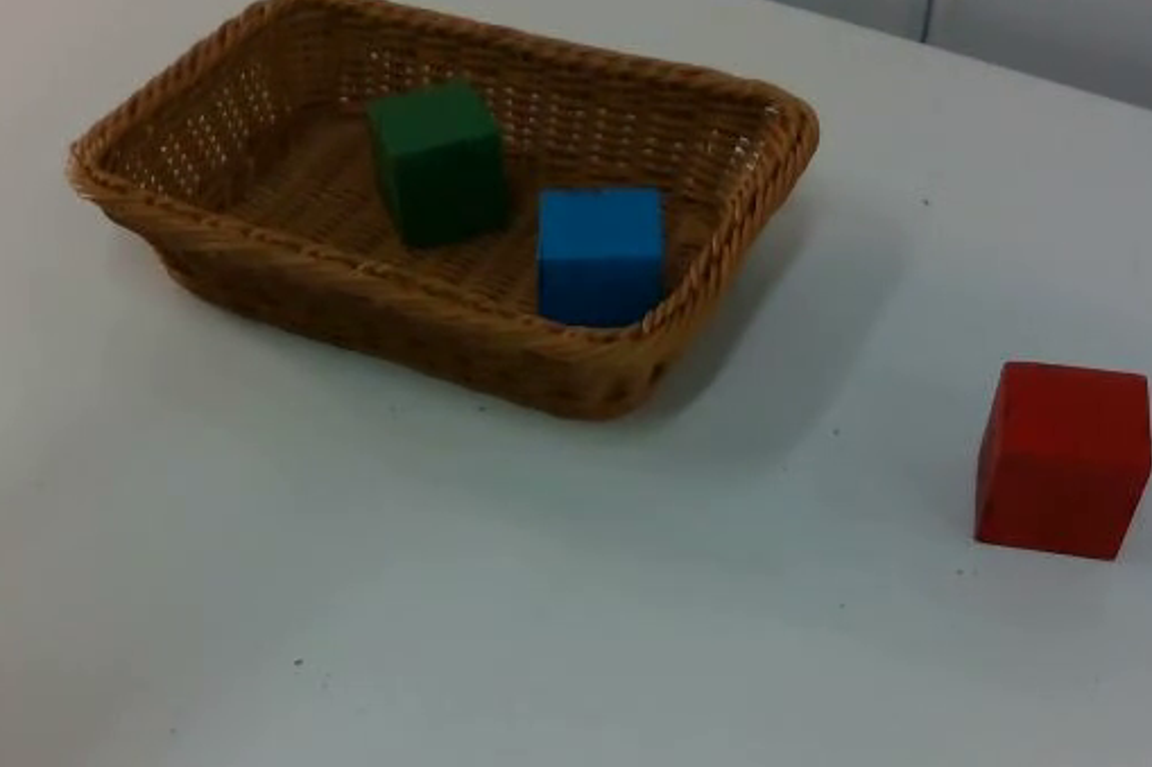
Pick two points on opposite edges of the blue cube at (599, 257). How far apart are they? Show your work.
Real size ≈ 4.8 cm
Edges: (539, 257), (662, 257)
Size in the image = 662 - 539 = 123 px
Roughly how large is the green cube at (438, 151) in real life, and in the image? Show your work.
Real size ≈ 6.8 cm
Edges: (424, 88), (459, 240)
Size in the image = sqrt((459 - 424)^2 + (240 - 88)^2) = 156 px
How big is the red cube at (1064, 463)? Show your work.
Real size ≈ 6.6 cm
Edges: (1054, 550), (1077, 366)
Size in the image = sqrt((1077 - 1054)^2 + (550 - 366)^2) = 185 px
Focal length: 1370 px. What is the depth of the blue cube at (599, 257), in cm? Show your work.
Depth = focal length * real size / size in the image = 1370 * 4.8 / 123 = 53.5 cm
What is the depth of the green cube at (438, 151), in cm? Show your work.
Depth = focal length * real size / size in the image = 1370 * 6.8 / 156 = 59.7 cm
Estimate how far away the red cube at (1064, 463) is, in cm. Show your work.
Depth = focal length * real size / size in the image = 1370 * 6.6 / 185 = 48.9 cm
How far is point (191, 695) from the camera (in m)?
0.49
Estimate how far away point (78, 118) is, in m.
0.75
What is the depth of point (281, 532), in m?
0.54
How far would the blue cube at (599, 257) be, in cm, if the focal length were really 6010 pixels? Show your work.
Depth = focal length * real size / size in the image = 6010 * 4.8 / 123 = 234.5 cm
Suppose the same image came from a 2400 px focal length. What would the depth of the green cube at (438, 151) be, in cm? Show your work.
Depth = focal length * real size / size in the image = 2400 * 6.8 / 156 = 104.6 cm
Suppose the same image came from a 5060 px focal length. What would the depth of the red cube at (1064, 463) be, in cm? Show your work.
Depth = focal length * real size / size in the image = 5060 * 6.6 / 185 = 180.5 cm
